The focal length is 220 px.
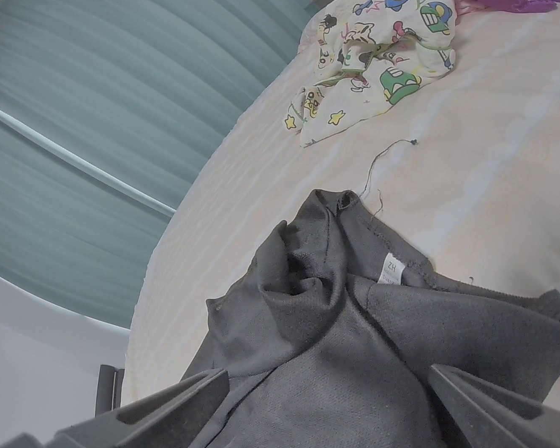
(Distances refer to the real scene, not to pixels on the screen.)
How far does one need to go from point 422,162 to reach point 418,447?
0.177m

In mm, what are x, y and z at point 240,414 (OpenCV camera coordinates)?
(-41, 158, 145)

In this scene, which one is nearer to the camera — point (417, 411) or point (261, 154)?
point (417, 411)

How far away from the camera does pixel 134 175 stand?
4.638 feet

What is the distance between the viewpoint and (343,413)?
0.087 metres

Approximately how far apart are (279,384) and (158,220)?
1.752 m

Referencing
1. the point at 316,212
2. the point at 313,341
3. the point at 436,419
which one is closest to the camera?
the point at 436,419

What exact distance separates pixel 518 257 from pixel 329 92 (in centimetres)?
27.1

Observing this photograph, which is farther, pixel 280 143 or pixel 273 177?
pixel 280 143

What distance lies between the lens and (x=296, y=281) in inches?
5.55

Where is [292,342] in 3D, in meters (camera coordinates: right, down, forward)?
(0.006, 0.073, 0.125)

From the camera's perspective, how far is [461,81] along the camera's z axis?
14.5 centimetres

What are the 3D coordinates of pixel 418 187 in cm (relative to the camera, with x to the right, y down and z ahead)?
(9.5, -2.9, 13.5)

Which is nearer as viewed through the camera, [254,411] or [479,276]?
[479,276]

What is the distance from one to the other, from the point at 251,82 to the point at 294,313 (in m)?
1.550

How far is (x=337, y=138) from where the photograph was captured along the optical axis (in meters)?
0.246

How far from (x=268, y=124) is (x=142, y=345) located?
75.8cm

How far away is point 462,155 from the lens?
0.382 feet

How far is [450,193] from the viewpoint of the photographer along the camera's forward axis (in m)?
0.113

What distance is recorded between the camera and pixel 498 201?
0.281 feet

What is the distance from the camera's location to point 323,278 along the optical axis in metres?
0.136

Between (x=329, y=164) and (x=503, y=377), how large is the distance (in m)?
0.227

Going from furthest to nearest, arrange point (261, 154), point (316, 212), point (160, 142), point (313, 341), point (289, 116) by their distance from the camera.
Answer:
point (160, 142) → point (261, 154) → point (289, 116) → point (316, 212) → point (313, 341)
